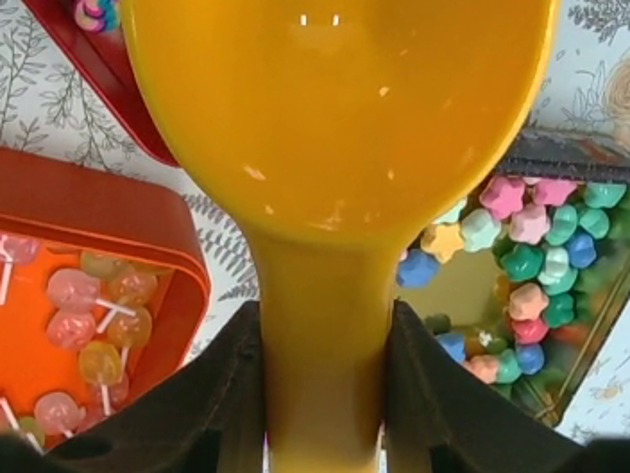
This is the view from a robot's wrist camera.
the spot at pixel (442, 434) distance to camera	3.1 inches
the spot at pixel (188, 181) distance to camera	12.6 inches
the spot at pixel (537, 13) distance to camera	3.5 inches
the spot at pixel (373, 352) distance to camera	4.6 inches
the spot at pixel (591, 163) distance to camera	12.8 inches
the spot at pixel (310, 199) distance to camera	3.9 inches
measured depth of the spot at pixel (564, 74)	13.6 inches
